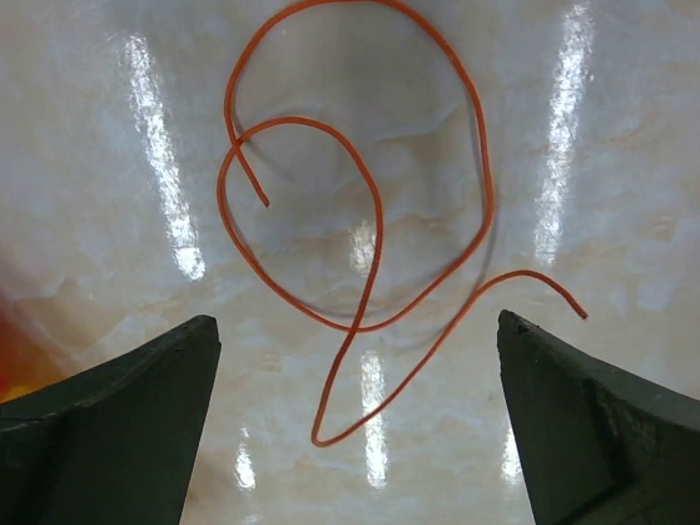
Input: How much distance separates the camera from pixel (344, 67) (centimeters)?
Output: Looks like 13.9cm.
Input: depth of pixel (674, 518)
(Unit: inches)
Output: Maybe 2.6in.
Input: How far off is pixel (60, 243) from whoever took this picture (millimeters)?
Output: Approximately 171mm.
